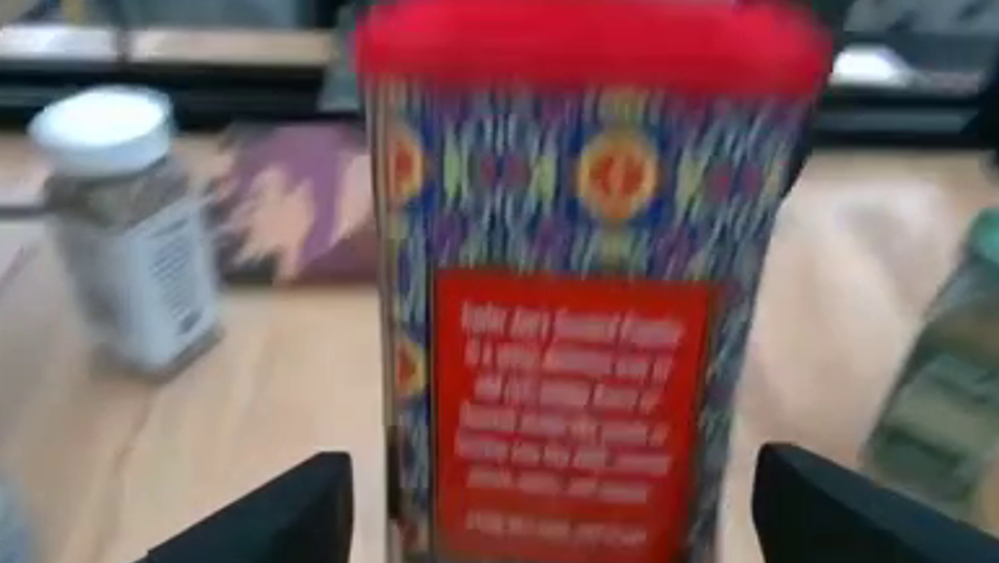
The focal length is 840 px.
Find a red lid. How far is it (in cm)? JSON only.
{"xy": [460, 32], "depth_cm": 7.4}
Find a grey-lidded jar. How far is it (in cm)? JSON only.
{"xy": [125, 206], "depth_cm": 29.8}
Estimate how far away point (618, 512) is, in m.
0.092
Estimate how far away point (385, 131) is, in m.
0.079
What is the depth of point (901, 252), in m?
0.456
